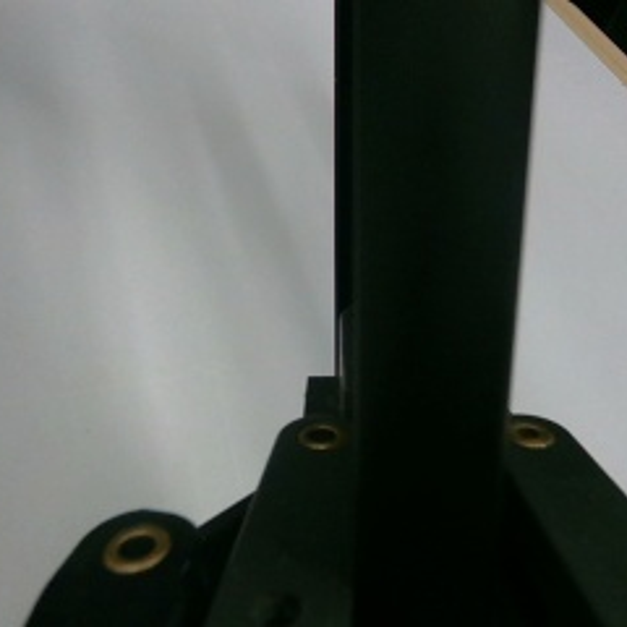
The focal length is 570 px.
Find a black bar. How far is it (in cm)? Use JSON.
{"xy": [442, 53], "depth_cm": 3.9}
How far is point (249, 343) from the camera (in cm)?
20.6
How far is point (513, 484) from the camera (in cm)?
6.6
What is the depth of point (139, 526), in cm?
6.1
